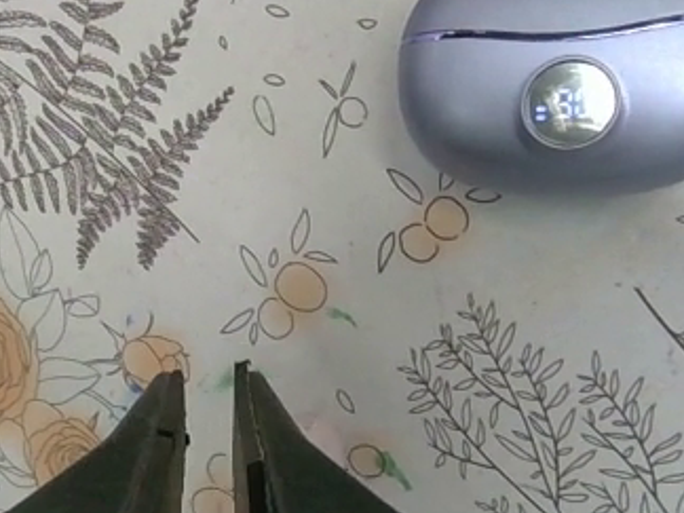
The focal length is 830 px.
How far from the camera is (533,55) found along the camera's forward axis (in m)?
0.152

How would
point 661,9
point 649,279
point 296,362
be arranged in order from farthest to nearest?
point 296,362, point 649,279, point 661,9

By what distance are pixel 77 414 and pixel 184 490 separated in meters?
0.036

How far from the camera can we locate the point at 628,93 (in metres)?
0.149

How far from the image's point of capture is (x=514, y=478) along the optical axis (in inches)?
7.31

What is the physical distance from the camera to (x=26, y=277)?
215 millimetres

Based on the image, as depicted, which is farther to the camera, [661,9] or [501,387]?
[501,387]

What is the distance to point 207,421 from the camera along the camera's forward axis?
0.204 m

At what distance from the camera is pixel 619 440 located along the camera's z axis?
7.07 inches

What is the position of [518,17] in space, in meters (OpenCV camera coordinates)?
(0.030, -0.042, 0.153)

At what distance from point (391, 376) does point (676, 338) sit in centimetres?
5.8

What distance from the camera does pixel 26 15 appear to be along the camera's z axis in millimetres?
209

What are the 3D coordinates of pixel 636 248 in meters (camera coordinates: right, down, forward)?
(0.058, -0.001, 0.177)

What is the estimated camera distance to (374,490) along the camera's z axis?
194mm

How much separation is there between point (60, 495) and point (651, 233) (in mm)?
132

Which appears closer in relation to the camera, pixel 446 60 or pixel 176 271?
pixel 446 60

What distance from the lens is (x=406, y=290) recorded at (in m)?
0.189

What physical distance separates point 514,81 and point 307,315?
72mm

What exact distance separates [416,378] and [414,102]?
63 mm

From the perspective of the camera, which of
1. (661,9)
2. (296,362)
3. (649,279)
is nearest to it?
(661,9)

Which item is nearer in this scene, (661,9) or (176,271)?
(661,9)

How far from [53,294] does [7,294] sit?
0.050 ft

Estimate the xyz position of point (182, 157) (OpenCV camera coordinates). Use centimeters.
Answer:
(-3.9, -2.4, 20.1)
